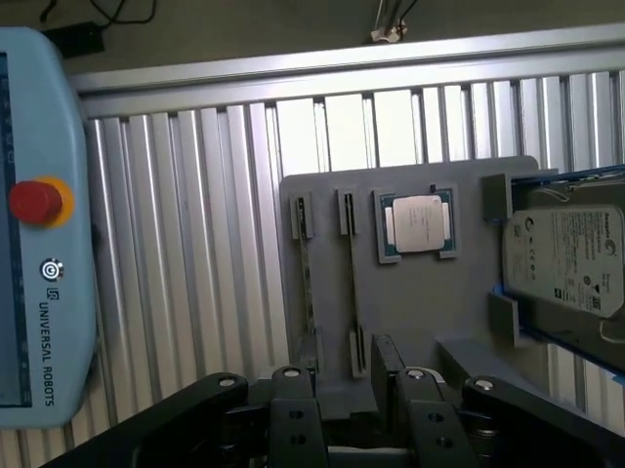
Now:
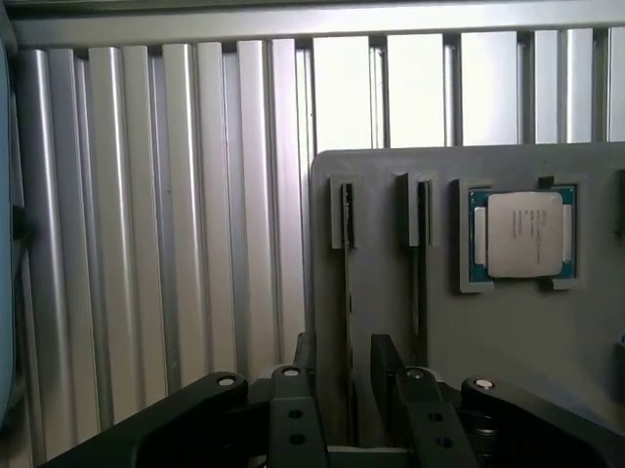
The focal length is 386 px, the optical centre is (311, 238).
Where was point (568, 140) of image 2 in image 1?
[450, 159]
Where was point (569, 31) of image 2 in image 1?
[445, 87]
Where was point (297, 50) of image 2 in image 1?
[267, 109]
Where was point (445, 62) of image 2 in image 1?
[364, 112]
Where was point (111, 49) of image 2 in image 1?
[144, 116]
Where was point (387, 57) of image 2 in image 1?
[326, 111]
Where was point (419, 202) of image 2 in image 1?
[346, 207]
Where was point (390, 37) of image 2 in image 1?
[326, 98]
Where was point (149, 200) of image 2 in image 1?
[174, 214]
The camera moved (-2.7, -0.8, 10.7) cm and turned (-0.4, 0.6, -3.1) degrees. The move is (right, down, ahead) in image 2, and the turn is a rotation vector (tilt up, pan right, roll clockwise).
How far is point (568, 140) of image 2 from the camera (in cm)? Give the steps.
Same point in image 1: (450, 159)
Lens distortion: small
Corrected for the turn = (450, 159) rotated by (0.4, -0.6, 3.1) degrees = (450, 164)
Parallax in x = 450 - 568 = -118 px
Pixels from centre = 450 - 311 = 139 px
Depth = (focal length * move right - pixels from centre * move ahead) / parallax = (386 * (-2.7) - 139 * 10.7) / (-118) = (-1042.2 - 1487.3) / (-118) = -2529.5 / (-118) = 21.4 cm
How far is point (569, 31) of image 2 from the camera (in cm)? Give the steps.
Same point in image 1: (445, 87)
Lens distortion: small
Corrected for the turn = (445, 87) rotated by (0.4, -0.6, 3.1) degrees = (449, 92)
Parallax in x = 449 - 569 = -120 px
Pixels from centre = 449 - 311 = 138 px
Depth = (focal length * move right - pixels from centre * move ahead) / parallax = (386 * (-2.7) - 138 * 10.7) / (-120) = (-1042.2 - 1476.6) / (-120) = -2518.8 / (-120) = 21.0 cm
